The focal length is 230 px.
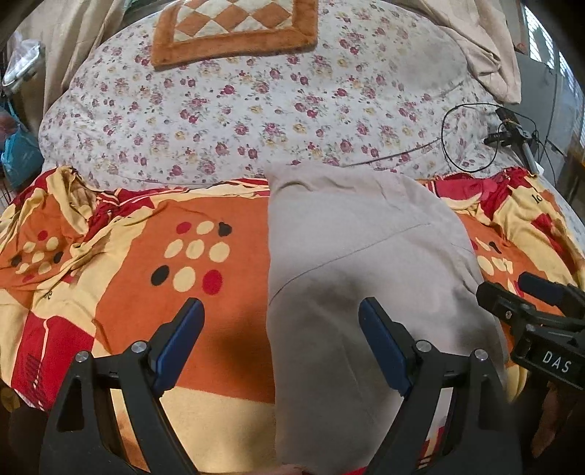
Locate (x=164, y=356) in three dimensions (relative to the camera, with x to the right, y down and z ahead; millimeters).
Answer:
(-44, 43, 68)

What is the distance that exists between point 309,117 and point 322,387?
468mm

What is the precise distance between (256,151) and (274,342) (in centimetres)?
38.5

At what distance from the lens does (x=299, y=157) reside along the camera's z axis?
441mm

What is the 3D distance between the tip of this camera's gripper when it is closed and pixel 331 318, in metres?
0.042

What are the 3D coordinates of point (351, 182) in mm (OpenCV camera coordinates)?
(79, -66, 245)

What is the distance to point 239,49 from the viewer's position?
0.363 meters

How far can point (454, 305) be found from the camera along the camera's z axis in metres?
0.134

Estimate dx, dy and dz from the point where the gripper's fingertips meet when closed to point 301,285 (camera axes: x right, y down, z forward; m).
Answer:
(0.014, -0.001, 0.034)

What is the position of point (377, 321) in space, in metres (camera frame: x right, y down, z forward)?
(0.043, 0.037, 0.090)

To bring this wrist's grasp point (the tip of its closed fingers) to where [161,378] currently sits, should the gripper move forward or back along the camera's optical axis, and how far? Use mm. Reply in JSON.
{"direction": "back", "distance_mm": 70}

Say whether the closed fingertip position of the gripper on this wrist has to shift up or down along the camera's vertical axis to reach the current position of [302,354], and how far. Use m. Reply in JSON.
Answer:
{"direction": "down", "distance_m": 0.040}

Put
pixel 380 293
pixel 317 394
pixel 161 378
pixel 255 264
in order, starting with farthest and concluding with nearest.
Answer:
pixel 255 264 > pixel 380 293 > pixel 317 394 > pixel 161 378

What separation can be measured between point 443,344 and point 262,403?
0.493 ft

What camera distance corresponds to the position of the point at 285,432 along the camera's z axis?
98 mm

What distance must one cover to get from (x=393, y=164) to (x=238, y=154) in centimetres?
34.4

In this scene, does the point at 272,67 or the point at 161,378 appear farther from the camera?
the point at 272,67

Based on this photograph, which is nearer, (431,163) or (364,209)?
(364,209)

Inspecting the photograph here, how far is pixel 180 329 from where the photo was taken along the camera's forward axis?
3.33 inches

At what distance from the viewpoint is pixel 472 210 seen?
1.189ft

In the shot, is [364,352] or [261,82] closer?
[364,352]

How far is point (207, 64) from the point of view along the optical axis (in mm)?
382

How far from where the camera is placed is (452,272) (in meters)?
0.154

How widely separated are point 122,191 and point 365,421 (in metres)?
0.606

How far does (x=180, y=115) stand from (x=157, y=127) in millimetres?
64

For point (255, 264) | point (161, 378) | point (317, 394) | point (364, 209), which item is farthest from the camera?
point (255, 264)

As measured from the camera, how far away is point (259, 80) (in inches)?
16.22
